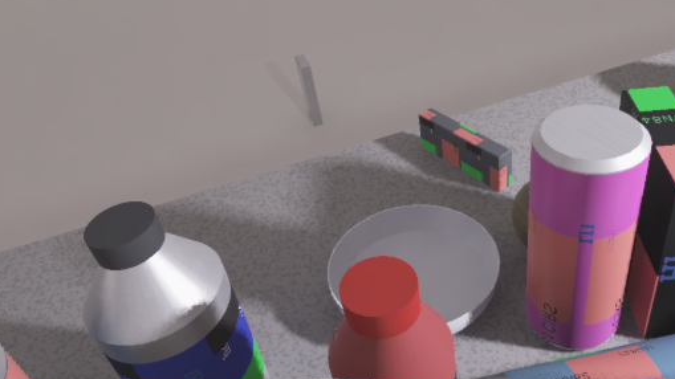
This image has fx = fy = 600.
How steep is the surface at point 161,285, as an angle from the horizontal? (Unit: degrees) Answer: 54°
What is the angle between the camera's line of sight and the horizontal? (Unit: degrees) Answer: 38°
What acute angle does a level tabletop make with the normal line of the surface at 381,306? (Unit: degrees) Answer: 90°
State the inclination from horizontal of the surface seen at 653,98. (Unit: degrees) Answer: 0°
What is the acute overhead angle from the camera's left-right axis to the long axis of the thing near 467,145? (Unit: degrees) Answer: 55°
